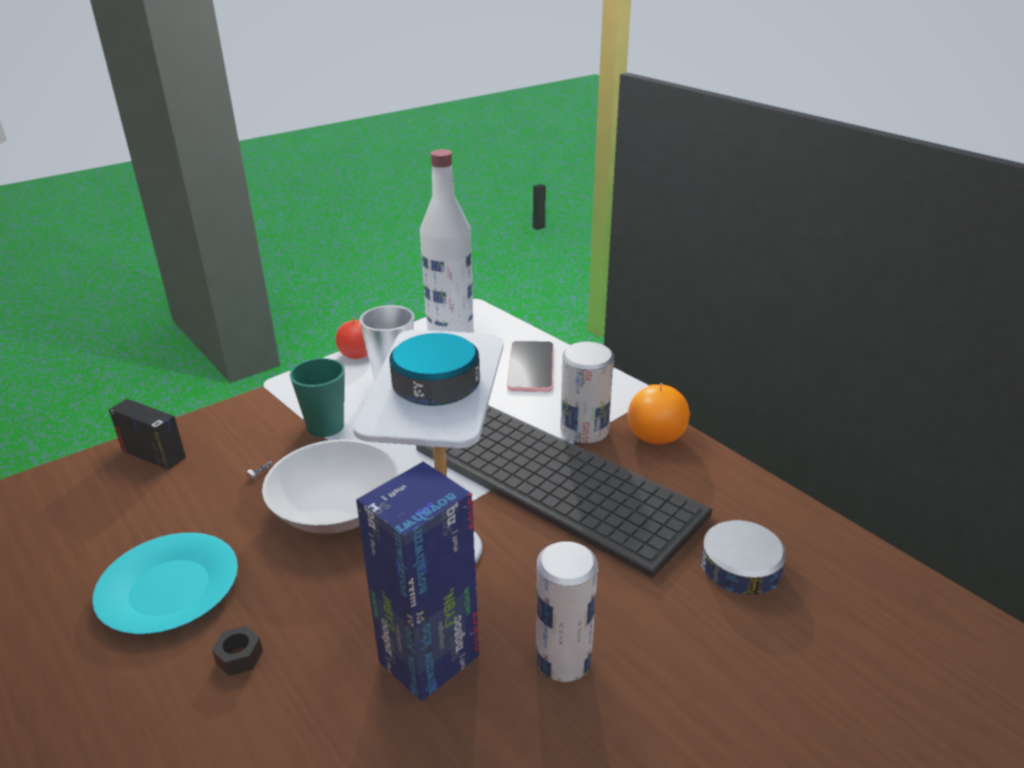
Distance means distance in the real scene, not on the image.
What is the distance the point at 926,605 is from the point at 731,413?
2.114ft

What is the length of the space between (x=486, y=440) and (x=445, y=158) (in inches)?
16.12

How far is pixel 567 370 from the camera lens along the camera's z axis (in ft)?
3.387

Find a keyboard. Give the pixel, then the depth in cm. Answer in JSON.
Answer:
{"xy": [579, 491], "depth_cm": 97.4}

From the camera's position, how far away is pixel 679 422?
1.043m

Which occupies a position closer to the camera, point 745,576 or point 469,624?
point 469,624

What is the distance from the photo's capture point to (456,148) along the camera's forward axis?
202.94 inches

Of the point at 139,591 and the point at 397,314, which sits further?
the point at 397,314

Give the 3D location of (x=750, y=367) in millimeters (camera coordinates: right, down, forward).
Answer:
(405, -28, 1391)

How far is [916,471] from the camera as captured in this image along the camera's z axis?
3.947 feet

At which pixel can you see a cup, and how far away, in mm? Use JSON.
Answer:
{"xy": [321, 398], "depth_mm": 1057}

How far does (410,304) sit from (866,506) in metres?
2.305

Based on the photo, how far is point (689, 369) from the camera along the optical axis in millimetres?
1510

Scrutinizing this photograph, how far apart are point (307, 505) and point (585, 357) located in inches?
15.15

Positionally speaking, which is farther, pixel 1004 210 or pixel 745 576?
pixel 1004 210

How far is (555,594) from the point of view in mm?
705

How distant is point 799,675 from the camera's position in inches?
30.40

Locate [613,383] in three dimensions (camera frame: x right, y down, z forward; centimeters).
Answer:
(15.0, -0.1, 120.8)

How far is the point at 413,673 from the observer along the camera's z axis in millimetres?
736
